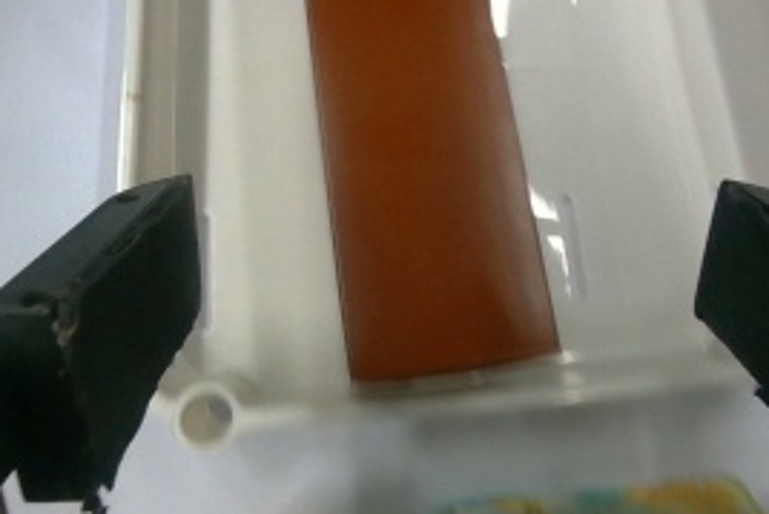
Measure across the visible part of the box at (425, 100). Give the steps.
True span ≈ 4.8 cm
Edge pixels: (319, 114), (510, 90)
Apparent span = √((510 − 319)² + (114 − 90)²) = 193 px
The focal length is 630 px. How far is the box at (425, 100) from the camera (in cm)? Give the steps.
Depth = focal length × true span / apparent span = 630 × 4.8 / 193 = 15.7 cm
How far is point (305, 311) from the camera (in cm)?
19.2
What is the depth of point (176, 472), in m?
0.179
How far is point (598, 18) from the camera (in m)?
0.231
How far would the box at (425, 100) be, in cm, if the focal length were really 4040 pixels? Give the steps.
Depth = focal length × true span / apparent span = 4040 × 4.8 / 193 = 100.5 cm
